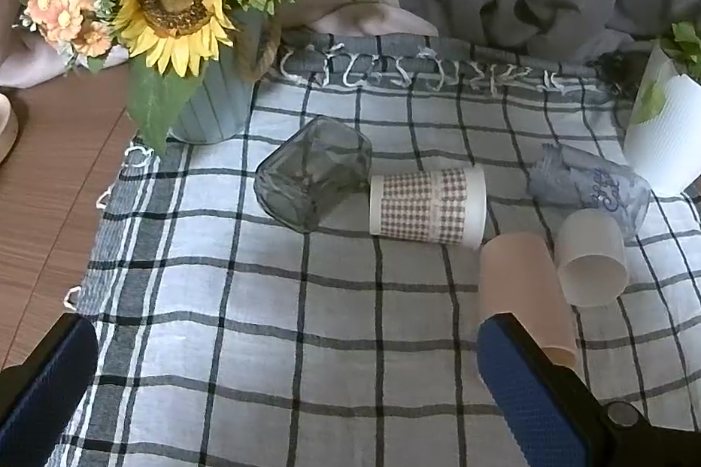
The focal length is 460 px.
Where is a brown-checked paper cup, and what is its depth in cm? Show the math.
Position in the image: (423, 205)
Endpoints: (369, 207), (486, 207)
Apparent size = 486 - 369 = 117 px
Actual size: about 9.4 cm
Depth = focal length * actual size / apparent size = 460 * 9.4 / 117 = 37.0 cm
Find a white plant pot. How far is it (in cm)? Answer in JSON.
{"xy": [669, 151], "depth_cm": 38.4}
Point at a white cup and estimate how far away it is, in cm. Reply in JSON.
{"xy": [590, 250], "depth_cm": 30.2}
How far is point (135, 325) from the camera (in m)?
0.337
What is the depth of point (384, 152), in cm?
46.9
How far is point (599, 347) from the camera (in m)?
0.305
